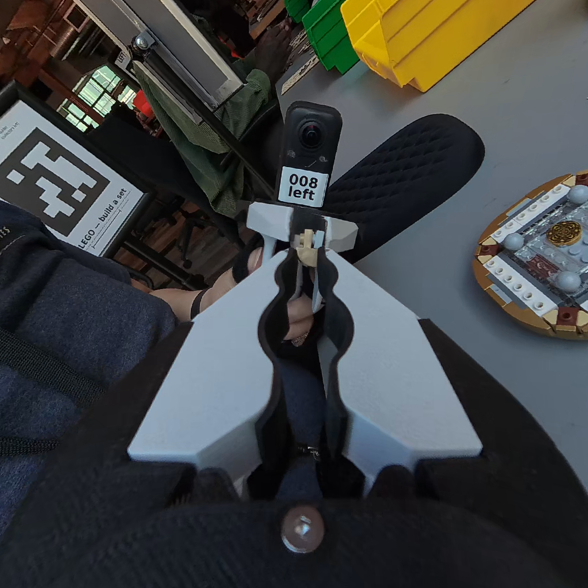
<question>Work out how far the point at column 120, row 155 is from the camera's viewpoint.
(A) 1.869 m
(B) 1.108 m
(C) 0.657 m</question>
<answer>(B)</answer>
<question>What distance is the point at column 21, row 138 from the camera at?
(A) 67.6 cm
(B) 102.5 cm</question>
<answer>(A)</answer>
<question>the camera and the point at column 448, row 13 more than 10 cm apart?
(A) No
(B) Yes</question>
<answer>(B)</answer>
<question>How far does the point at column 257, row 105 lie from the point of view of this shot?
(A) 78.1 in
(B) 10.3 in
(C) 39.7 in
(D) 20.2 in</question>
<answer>(C)</answer>
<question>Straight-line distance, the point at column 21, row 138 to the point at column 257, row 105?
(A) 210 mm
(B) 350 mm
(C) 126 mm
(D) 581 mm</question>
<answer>(D)</answer>
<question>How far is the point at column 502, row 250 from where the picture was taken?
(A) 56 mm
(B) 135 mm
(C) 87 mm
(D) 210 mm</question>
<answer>(D)</answer>
